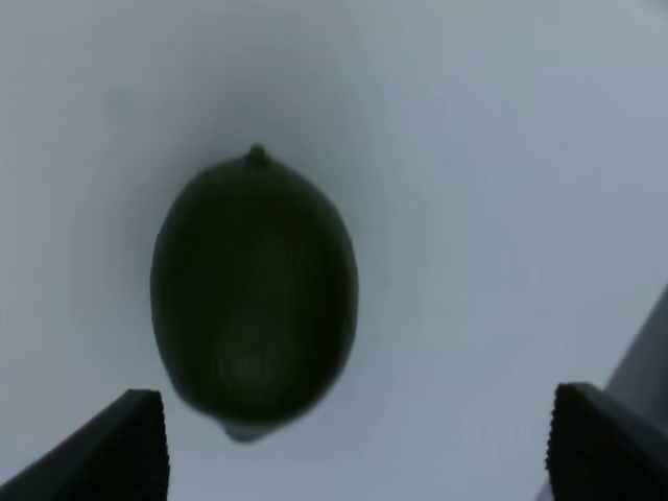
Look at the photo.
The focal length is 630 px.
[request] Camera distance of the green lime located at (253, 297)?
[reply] The camera is 15.4 cm from the green lime located at (253, 297).
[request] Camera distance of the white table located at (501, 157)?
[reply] The camera is 21.9 cm from the white table located at (501, 157).
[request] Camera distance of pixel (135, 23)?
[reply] The camera is 19.6 cm from pixel (135, 23).
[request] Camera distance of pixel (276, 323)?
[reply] The camera is 15.5 cm from pixel (276, 323).
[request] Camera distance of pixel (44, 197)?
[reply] The camera is 20.4 cm from pixel (44, 197).
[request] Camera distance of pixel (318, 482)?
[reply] The camera is 24.0 cm from pixel (318, 482).
